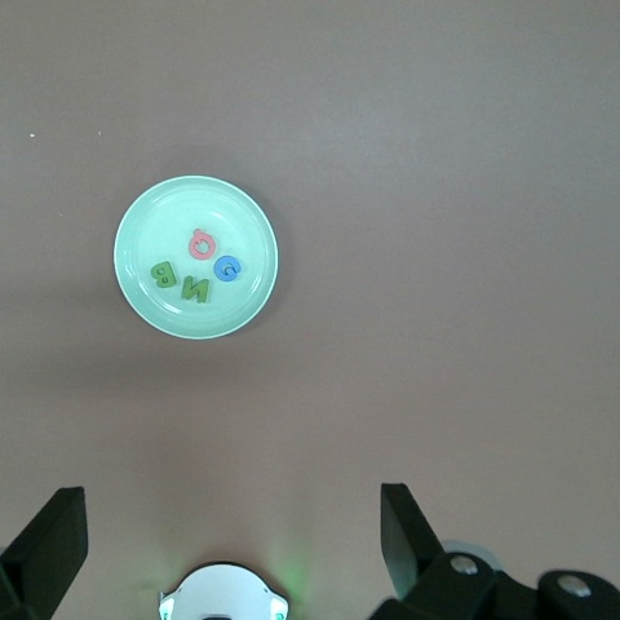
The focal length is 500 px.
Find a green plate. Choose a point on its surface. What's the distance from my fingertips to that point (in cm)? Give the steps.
Where the fingertips would meet: pixel (233, 494), depth ≈ 16.4 cm
Green plate: pixel (195, 248), depth ≈ 62.2 cm
Ahead = object depth - fingertip depth = 62.2 - 16.4 = 45.8 cm
Right of the fingertips ≈ -7.7 cm
Down from the fingertips ≈ -13.9 cm
Distance = sqrt(ahead^2 + right^2 + down^2) = sqrt(45.8^2 + (-7.7)^2 + (-13.9)^2) = 48.5 cm
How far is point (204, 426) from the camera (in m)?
0.678
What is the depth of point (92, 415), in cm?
67.6
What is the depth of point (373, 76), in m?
0.580
